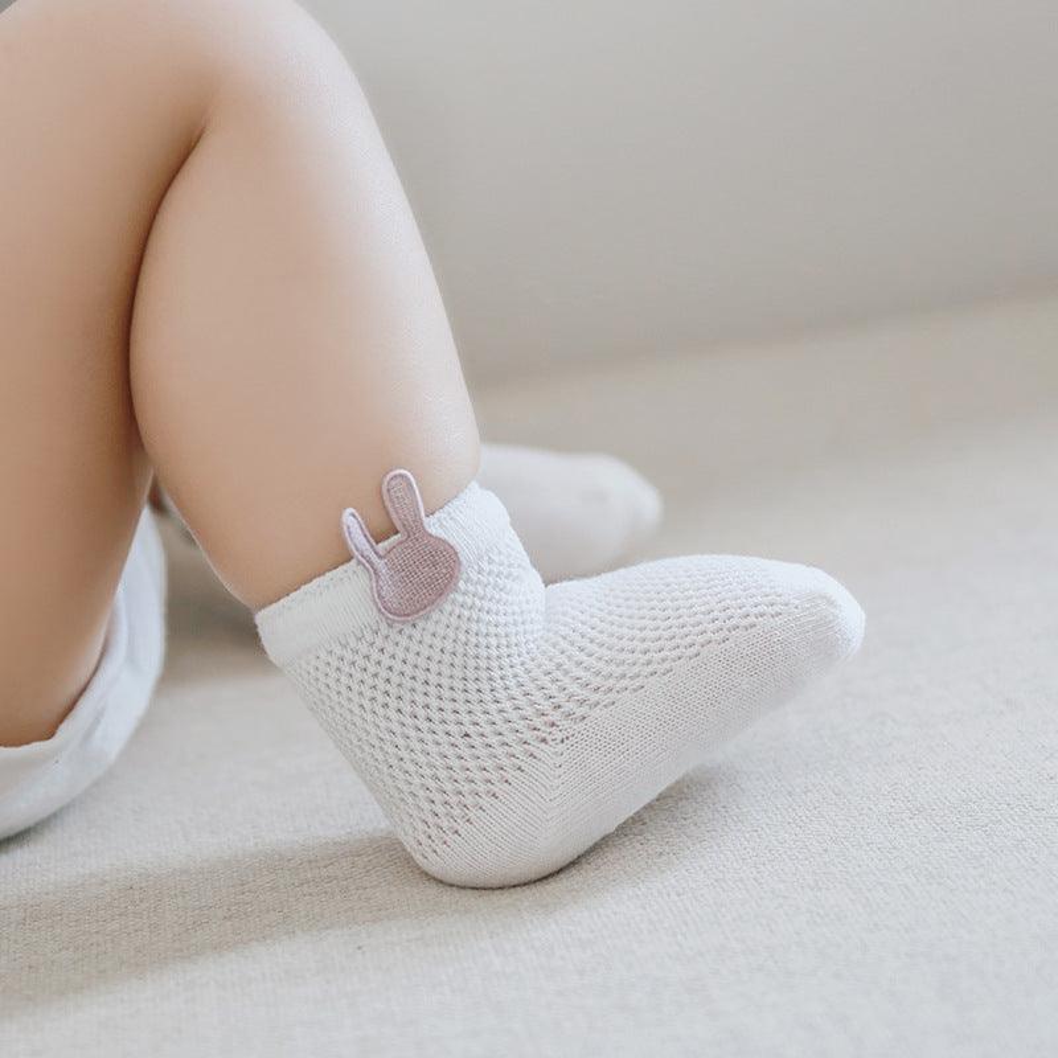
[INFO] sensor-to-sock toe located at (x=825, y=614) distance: 54.2 centimetres
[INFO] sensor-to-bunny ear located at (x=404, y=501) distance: 52.3 centimetres
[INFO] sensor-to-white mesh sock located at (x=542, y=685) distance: 53.1 centimetres
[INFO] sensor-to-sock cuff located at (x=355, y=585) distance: 52.2 centimetres
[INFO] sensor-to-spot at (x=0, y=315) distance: 53.0 centimetres
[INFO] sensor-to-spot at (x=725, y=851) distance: 52.9 centimetres
